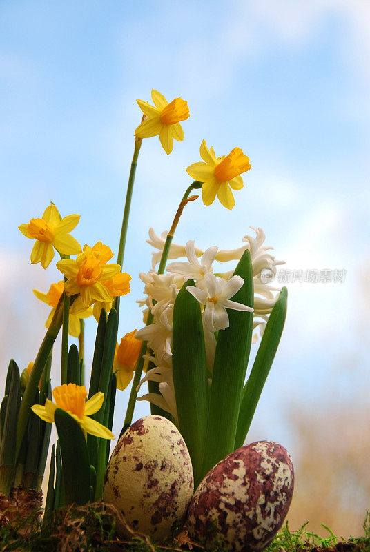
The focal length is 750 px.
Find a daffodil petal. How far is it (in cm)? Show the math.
Position in the image: (95, 428)
Endpoints: (79, 420), (114, 437)
Span in the image = √((114 - 79)² + (437 - 420)²) = 39 px
Physical span ≈ 1.8 cm
Depth = focal length · physical span / span in the image = 750 · 1.8 / 39 = 34.6 cm
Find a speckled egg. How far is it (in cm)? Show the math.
Position in the image: (150, 477)
Endpoints: (148, 534), (151, 415)
Span in the image = √((151 - 148)² + (534 - 415)²) = 119 px
Physical span ≈ 5.4 cm
Depth = focal length · physical span / span in the image = 750 · 5.4 / 119 = 34.0 cm
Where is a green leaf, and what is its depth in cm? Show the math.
Position in the image: (229, 372)
Endpoints: (202, 476), (248, 252)
Span in the image = √((248 - 202)² + (476 - 252)²) = 229 px
Physical span ≈ 11.8 cm
Depth = focal length · physical span / span in the image = 750 · 11.8 / 229 = 38.6 cm
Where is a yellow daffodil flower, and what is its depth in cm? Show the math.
Position in the image: (75, 408)
Endpoints: (46, 399), (113, 435)
Span in the image = √((113 - 46)² + (435 - 399)²) = 76 px
Physical span ≈ 3.5 cm
Depth = focal length · physical span / span in the image = 750 · 3.5 / 76 = 34.5 cm
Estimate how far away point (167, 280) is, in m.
0.394
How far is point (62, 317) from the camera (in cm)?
37.9
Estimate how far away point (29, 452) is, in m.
0.380
